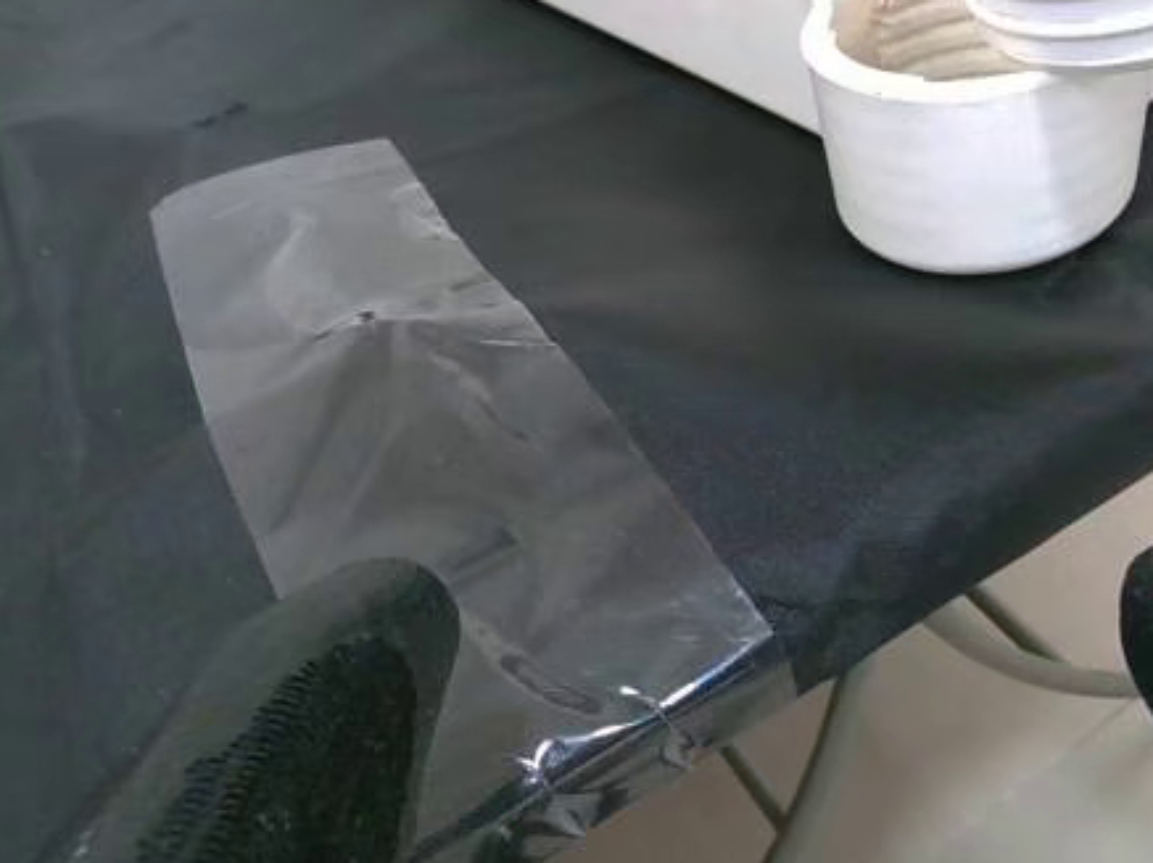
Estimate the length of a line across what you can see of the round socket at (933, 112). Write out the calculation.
Real size ~ 6.2 cm
Edge pixels: (806, 26), (1101, 225)
Size in pixels = sqrt((1101 - 806)**2 + (225 - 26)**2) = 356 px
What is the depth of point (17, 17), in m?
0.395
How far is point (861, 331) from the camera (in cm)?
18.4
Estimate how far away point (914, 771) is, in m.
0.837
